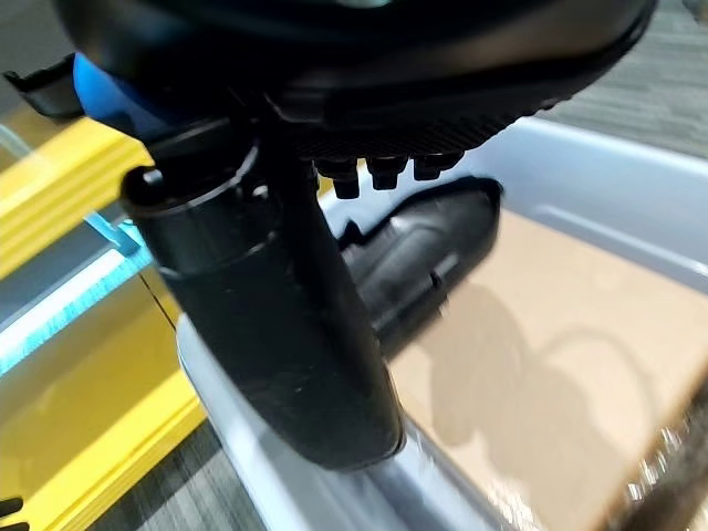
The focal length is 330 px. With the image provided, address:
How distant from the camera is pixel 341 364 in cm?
6.9

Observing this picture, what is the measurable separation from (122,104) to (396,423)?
0.279ft

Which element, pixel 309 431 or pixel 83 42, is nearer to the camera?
pixel 83 42

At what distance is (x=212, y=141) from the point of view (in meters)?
0.050

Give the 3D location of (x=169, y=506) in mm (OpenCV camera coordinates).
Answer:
(-314, 401, 574)

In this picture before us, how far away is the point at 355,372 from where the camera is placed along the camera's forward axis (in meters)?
0.071

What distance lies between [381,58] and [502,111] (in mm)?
23

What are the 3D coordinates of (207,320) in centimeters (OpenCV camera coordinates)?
(-2.5, 0.8, 5.8)

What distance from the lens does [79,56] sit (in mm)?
50

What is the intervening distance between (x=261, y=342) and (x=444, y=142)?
0.052 meters

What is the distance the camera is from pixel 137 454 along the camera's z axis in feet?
1.619

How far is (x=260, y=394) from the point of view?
6.8cm

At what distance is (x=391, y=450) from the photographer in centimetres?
8.5

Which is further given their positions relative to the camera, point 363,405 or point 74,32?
point 363,405

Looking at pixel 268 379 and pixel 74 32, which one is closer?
pixel 74 32

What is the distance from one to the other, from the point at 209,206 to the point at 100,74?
0.080 ft

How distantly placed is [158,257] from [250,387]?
0.100ft

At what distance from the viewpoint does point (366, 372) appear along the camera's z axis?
0.240ft

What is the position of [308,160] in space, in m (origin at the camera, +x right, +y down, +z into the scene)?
(-0.009, -0.024, 0.070)

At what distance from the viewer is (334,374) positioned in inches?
2.70
